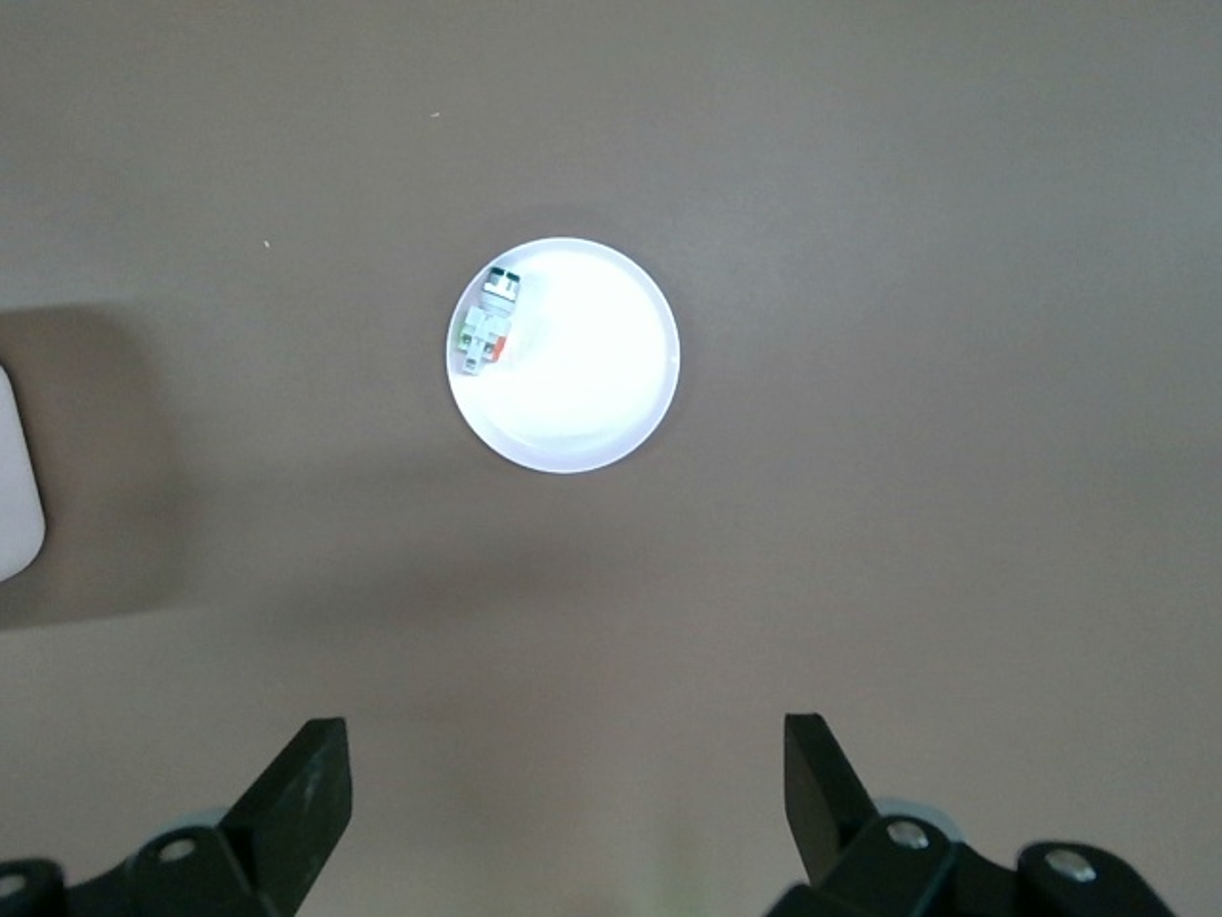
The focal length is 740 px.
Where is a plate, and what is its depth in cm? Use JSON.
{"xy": [579, 390], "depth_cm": 60.3}
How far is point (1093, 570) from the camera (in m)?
0.642
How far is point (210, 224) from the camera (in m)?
0.578
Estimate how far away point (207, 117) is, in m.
0.566
